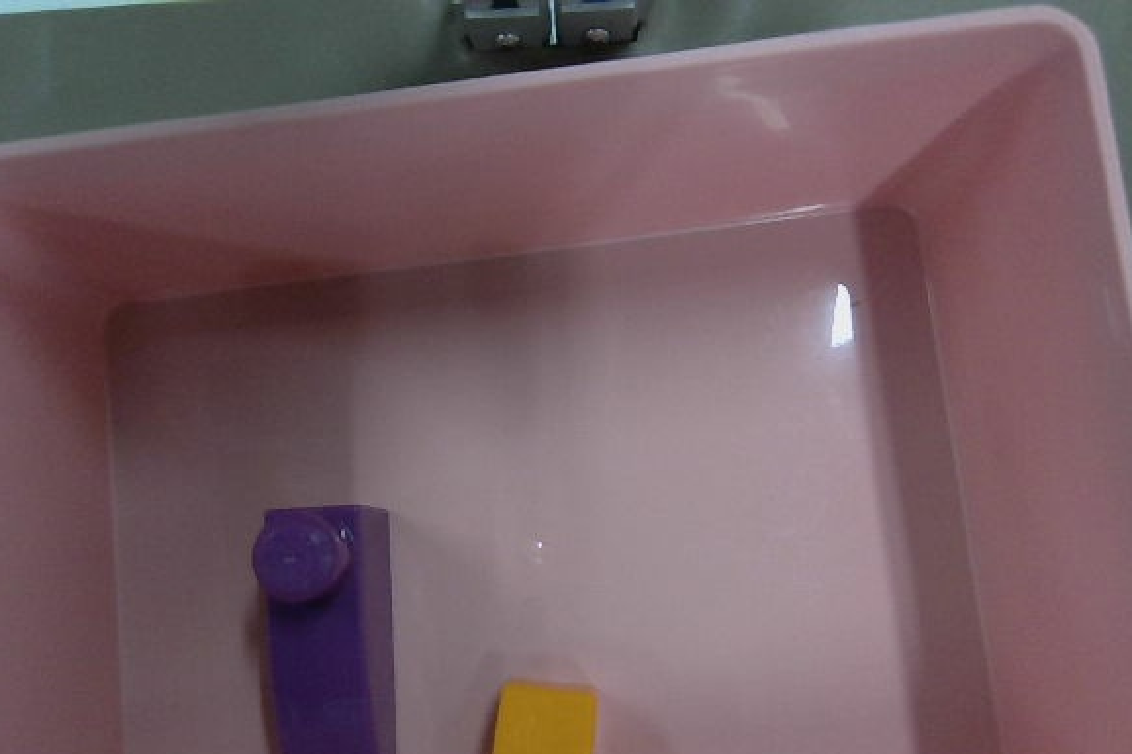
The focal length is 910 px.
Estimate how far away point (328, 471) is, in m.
0.33
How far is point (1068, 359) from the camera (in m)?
0.24
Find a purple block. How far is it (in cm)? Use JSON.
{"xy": [318, 559], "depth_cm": 26.8}
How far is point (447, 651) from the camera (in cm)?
31.6
